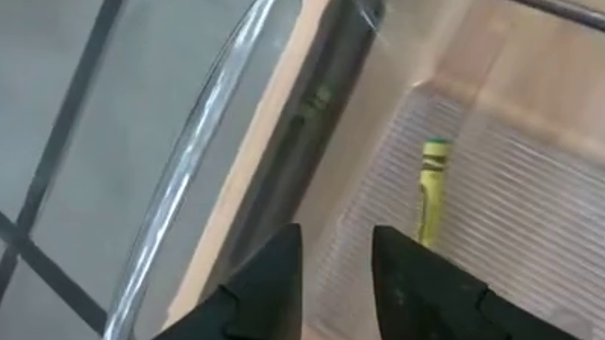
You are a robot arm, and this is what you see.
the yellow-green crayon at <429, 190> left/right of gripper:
Right
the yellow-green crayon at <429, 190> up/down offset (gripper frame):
Down by 3 centimetres
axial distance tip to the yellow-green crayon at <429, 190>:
10 centimetres
